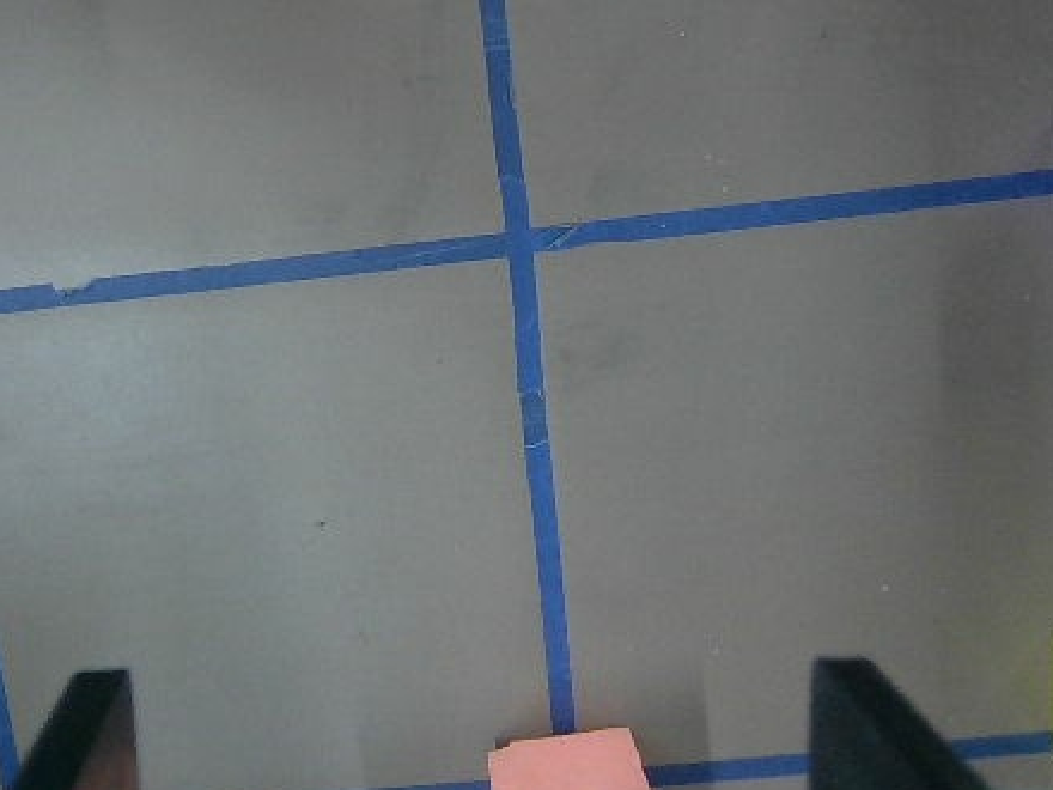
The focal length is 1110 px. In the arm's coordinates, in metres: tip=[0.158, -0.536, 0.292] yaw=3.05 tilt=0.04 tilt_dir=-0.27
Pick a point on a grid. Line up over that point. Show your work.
Grid: pixel (518, 240)
Spot straight below the gripper: (445, 354)
Gap right in the image ~ 0.030 m
Gap up in the image ~ 0.046 m
Image right, in the arm's axes = (cos(yaw), sin(yaw)) = (cos(3.05), sin(3.05)) = (-0.996, 0.091)
Image up, in the arm's axes = (-sin(yaw), cos(yaw)) = (-0.091, -0.996)
Move = gap right * image right + gap up * image up = 0.030 * (-0.996, 0.091) + 0.046 * (-0.091, -0.996) = (-0.034, -0.043) m
New position = tip + move = (0.158, -0.536) + (-0.034, -0.043) = (0.124, -0.579) m
Distance to move = sqrt((-0.034)**2 + (-0.043)**2) = 0.055 m
Already lined up (within 0.02 m)? 0.055 >= 0.02, so no
